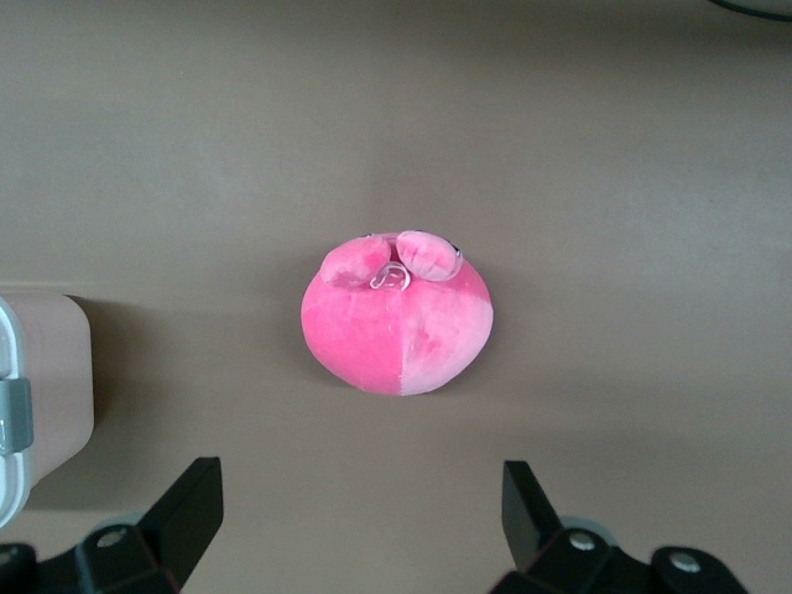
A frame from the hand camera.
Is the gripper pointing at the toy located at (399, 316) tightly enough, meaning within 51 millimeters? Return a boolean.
true
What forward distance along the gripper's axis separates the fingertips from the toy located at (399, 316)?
251 millimeters
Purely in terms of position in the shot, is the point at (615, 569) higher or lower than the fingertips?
lower
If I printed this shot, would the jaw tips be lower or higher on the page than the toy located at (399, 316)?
lower
